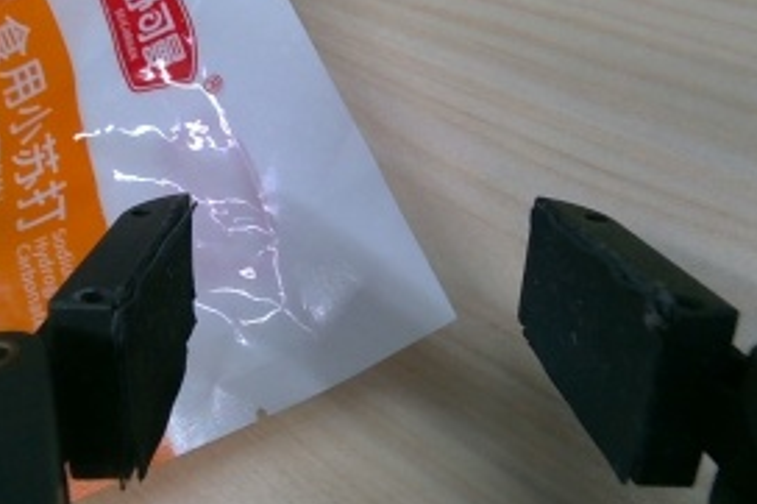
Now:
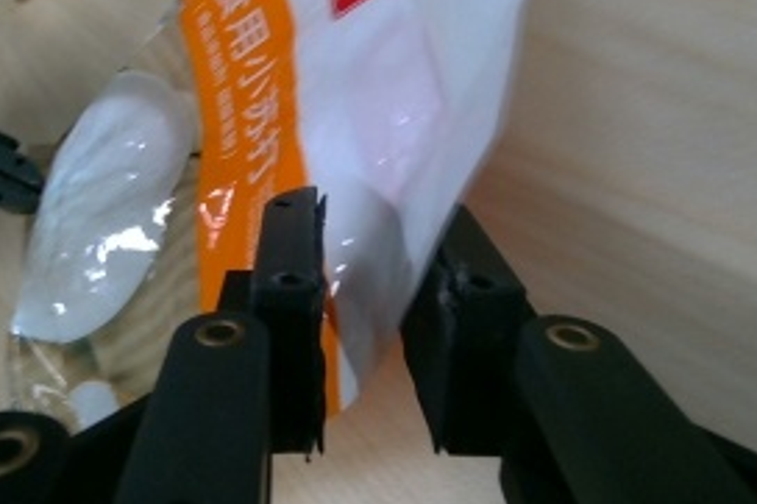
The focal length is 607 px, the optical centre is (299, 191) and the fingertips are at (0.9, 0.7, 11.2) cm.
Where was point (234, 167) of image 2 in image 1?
[0, 215]
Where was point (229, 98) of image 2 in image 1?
out of view
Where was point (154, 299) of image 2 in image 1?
out of view
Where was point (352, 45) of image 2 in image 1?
[150, 121]
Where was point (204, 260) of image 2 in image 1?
out of view
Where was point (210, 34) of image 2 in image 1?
out of view
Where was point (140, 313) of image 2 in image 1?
out of view
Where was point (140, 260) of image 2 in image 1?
out of view
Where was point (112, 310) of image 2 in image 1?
out of view
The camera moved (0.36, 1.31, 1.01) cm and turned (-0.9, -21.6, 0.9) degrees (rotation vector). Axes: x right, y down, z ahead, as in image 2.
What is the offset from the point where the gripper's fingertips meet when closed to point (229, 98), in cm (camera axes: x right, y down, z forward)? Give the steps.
In image 1: out of view, so can't triangulate
Depth ≈ 16.5 cm
Right of the camera = (x - centre x) · depth / focal length = (229 - 299) · 16.5 / 607 = -1.9 cm
Down from the camera = (y - centre y) · depth / focal length = (98 - 191) · 16.5 / 607 = -2.5 cm
From the fingertips = (right, down, depth) - fingertips = (-1.9, -2.5, 16.5) - (0.9, 0.7, 11.2) = (-2.8, -3.2, 5.3) cm
Between the fingers? no
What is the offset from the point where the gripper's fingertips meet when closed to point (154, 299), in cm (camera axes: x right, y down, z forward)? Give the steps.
In image 1: out of view, so can't triangulate
Depth ≈ 15.5 cm
Right of the camera = (x - centre x) · depth / focal length = (154 - 299) · 15.5 / 607 = -3.7 cm
Down from the camera = (y - centre y) · depth / focal length = (299 - 191) · 15.5 / 607 = 2.8 cm
From the fingertips = (right, down, depth) - fingertips = (-3.7, 2.8, 15.5) - (0.9, 0.7, 11.2) = (-4.6, 2.1, 4.3) cm
Between the fingers? no
